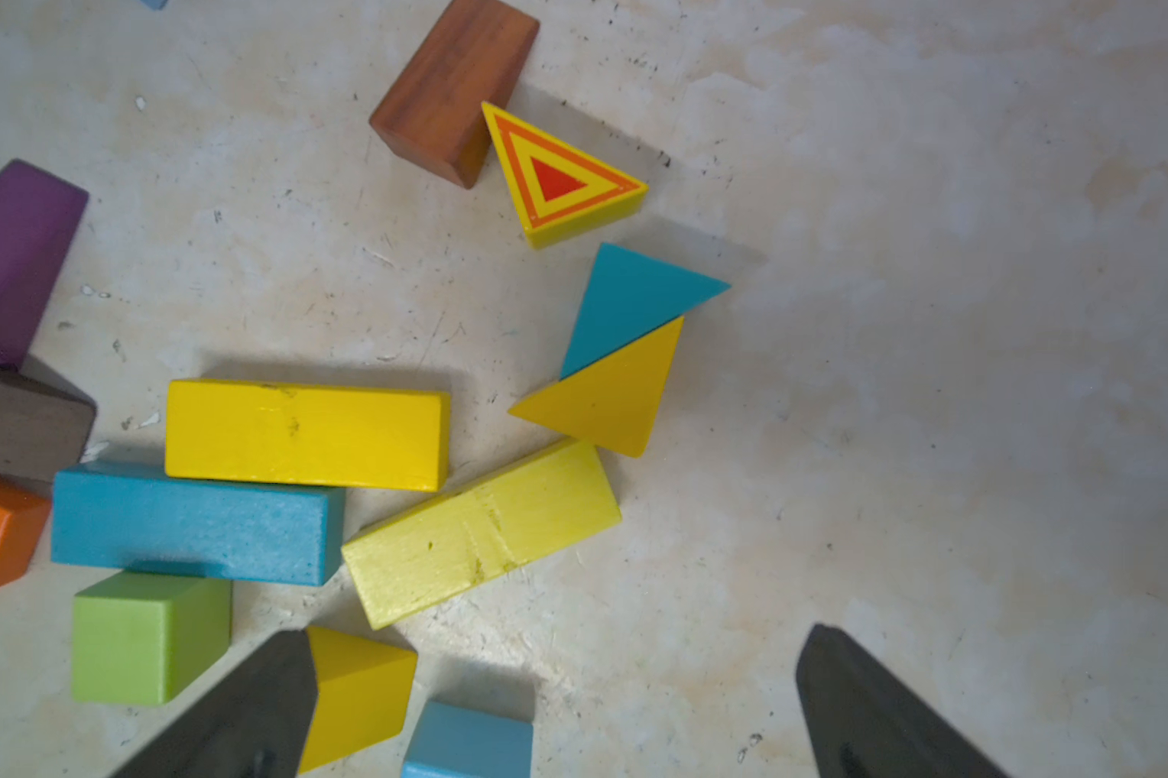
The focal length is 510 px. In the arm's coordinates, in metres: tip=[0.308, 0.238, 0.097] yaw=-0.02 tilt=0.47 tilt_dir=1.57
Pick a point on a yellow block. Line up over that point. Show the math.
Yellow block: at (533, 508)
Where the gripper would land: (567, 519)
Offset right in the image ≈ -0.011 m
Offset up in the image ≈ 0.003 m
Image right, in the arm's axes = (cos(yaw), sin(yaw)) = (cos(-0.02), sin(-0.02)) = (1.000, -0.020)
Image up, in the arm's axes = (-sin(yaw), cos(yaw)) = (0.020, 1.000)
Move = offset right × image right + offset up × image up = -0.011 × (1.000, -0.020) + 0.003 × (0.020, 1.000) = (-0.011, 0.003) m
Target = tip + move = (0.308, 0.238) + (-0.011, 0.003) = (0.297, 0.241) m
Length of the move = √((-0.011)² + 0.003²) = 0.011 m
Lined up before moving (within 0.02 m)? 0.011 < 0.02, so yes
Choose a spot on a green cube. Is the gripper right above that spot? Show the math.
Green cube: at (150, 623)
Where the gripper would land: (567, 519)
Offset right in the image ≈ -0.124 m
Offset up in the image ≈ -0.025 m
Image right, in the arm's axes = (cos(yaw), sin(yaw)) = (cos(-0.02), sin(-0.02)) = (1.000, -0.020)
Image up, in the arm's axes = (-sin(yaw), cos(yaw)) = (0.020, 1.000)
Move = offset right × image right + offset up × image up = -0.124 × (1.000, -0.020) + (-0.025) × (0.020, 1.000) = (-0.124, -0.023) m
Target = tip + move = (0.308, 0.238) + (-0.124, -0.023) = (0.184, 0.215) m
Length of the move = √((-0.124)² + (-0.023)²) = 0.126 m
Lined up (within 0.02 m)? 0.126 ≥ 0.02, so no
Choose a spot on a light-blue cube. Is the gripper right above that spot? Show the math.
Light-blue cube: at (135, 518)
Where the gripper would land: (567, 519)
Offset right in the image ≈ -0.141 m
Offset up in the image ≈ -0.001 m
Image right, in the arm's axes = (cos(yaw), sin(yaw)) = (cos(-0.02), sin(-0.02)) = (1.000, -0.020)
Image up, in the arm's axes = (-sin(yaw), cos(yaw)) = (0.020, 1.000)
Move = offset right × image right + offset up × image up = -0.141 × (1.000, -0.020) + (-0.001) × (0.020, 1.000) = (-0.141, 0.002) m
Target = tip + move = (0.308, 0.238) + (-0.141, 0.002) = (0.167, 0.240) m
Length of the move = √((-0.141)² + 0.002²) = 0.141 m
Lined up (within 0.02 m)? 0.141 ≥ 0.02, so no
